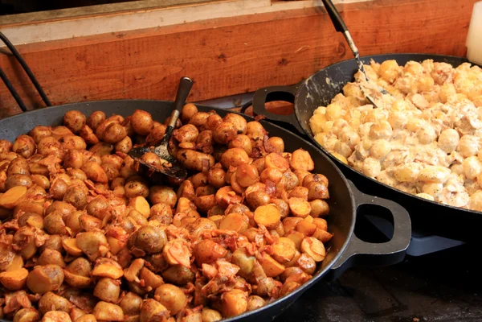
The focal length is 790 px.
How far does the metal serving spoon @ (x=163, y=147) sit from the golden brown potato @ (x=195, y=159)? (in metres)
approx. 0.07 m
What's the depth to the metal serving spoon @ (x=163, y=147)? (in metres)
approx. 1.43 m
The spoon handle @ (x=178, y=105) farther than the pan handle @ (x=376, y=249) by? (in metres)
approx. 0.26 m
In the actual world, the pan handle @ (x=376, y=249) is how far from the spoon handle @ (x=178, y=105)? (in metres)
approx. 0.48 m
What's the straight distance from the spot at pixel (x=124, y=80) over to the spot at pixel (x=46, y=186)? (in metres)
approx. 0.36 m
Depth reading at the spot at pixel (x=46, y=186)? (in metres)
approx. 1.32 m
